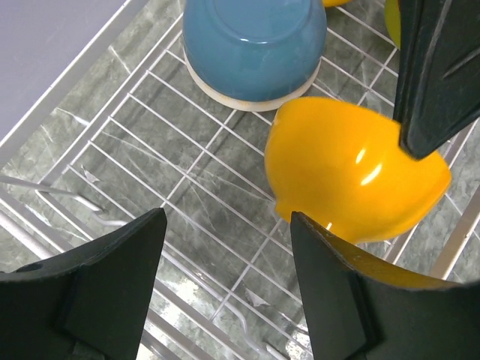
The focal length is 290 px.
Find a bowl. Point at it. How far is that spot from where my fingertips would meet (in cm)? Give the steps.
Where the fingertips would meet: at (227, 216), depth ≈ 14.9 cm
Bowl: at (339, 169), depth ≈ 14.5 cm
Forward = object depth - fingertip depth = 14.5 - 14.9 = -0.4 cm
Right of the fingertips ≈ 5.5 cm
Down from the fingertips ≈ -2.4 cm
Total distance = √(forward² + right² + down²) = √((-0.4)² + 5.5² + (-2.4)²) = 6.0 cm
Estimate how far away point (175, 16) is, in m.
0.315
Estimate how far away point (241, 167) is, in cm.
28.9
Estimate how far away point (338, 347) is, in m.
0.081
